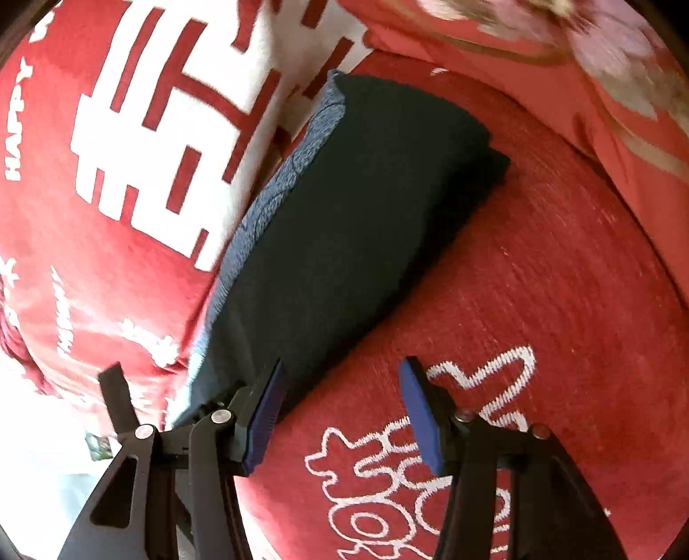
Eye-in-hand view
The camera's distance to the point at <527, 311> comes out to 8.7 centimeters.
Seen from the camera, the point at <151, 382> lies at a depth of 50.7 centimeters.
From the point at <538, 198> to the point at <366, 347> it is 11.1 centimeters.
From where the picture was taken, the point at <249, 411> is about 7.8 centimeters away.
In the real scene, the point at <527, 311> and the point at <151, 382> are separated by 71.9 centimeters, point to point.
